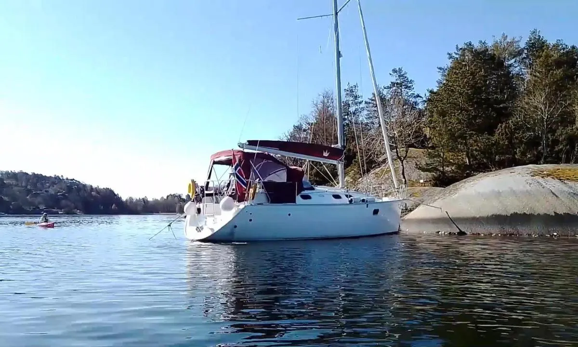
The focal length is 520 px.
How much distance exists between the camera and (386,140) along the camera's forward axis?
91.8 feet

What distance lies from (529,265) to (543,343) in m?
7.89

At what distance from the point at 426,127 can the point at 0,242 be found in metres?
36.7

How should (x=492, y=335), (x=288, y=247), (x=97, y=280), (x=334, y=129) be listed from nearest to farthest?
1. (x=492, y=335)
2. (x=97, y=280)
3. (x=288, y=247)
4. (x=334, y=129)

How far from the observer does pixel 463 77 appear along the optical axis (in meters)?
41.2

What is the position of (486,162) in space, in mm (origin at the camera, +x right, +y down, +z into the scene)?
(14343, -786, 38031)

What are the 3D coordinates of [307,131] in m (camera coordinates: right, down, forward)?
(2.13, -4.79, 60.31)

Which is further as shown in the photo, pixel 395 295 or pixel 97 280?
pixel 97 280

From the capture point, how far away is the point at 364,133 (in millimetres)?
55469

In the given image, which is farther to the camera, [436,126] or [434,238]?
[436,126]

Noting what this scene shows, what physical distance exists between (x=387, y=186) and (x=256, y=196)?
20.1 m

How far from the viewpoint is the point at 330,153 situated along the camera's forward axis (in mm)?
25828

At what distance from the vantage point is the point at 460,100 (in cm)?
4028

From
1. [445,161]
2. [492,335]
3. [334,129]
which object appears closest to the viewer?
[492,335]

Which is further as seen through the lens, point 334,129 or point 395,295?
point 334,129

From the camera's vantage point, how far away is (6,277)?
13.1 meters

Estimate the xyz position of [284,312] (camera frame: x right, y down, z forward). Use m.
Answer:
(-0.07, 2.22, 8.42)

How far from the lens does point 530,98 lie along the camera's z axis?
44438 mm

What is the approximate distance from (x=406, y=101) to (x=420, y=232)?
112 ft

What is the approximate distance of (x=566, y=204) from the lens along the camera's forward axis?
23266 mm

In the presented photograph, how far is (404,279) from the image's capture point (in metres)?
11.6

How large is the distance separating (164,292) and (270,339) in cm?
440

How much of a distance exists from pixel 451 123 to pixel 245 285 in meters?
31.6
